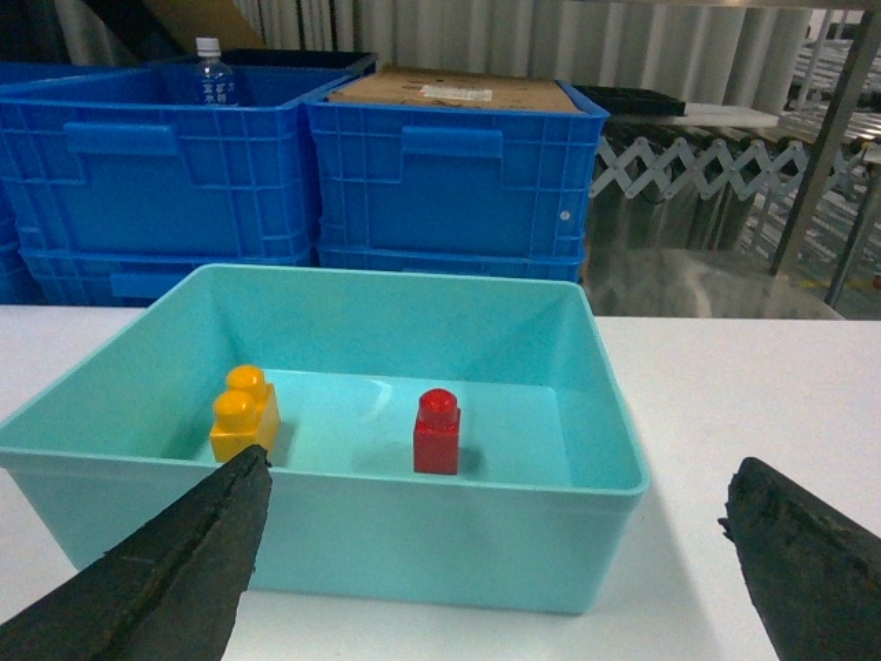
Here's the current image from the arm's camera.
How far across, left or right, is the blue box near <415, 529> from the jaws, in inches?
Maybe 1.1 in left.
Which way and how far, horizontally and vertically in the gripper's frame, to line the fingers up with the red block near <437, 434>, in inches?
Move 0.9 in left and 6.4 in down.
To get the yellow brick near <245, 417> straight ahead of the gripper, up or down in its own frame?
Move the gripper down.
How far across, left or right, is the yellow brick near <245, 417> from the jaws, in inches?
Maybe 5.7 in left.
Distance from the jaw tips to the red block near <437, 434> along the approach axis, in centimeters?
Around 20.7 cm to go.
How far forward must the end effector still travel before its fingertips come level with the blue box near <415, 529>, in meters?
Close to 0.104 m.
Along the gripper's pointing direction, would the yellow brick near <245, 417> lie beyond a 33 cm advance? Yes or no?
no
